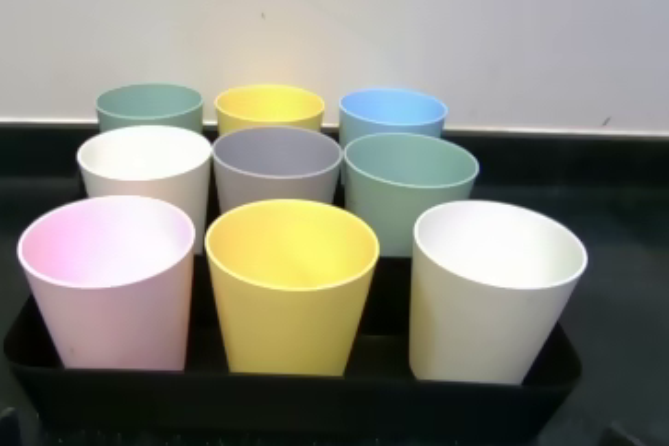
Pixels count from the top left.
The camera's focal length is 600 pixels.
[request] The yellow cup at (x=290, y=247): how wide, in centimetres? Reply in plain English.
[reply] From the image, the width of the yellow cup at (x=290, y=247) is estimated at 6.4 centimetres.
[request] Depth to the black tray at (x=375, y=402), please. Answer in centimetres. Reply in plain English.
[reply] The camera sees the black tray at (x=375, y=402) at a depth of 25.9 centimetres.
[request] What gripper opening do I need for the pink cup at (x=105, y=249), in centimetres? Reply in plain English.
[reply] The estimated width of the pink cup at (x=105, y=249) is 6.5 centimetres.
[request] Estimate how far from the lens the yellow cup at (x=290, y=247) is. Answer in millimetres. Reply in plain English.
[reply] The distance from the camera to the yellow cup at (x=290, y=247) is 291 millimetres.
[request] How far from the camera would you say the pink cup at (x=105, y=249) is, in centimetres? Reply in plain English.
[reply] The pink cup at (x=105, y=249) lies at roughly 28.1 centimetres from the camera.
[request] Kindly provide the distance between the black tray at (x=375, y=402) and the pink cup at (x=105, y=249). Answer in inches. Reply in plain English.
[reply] In the real scene, the black tray at (x=375, y=402) and the pink cup at (x=105, y=249) are separated by 5.6 inches, point to point.
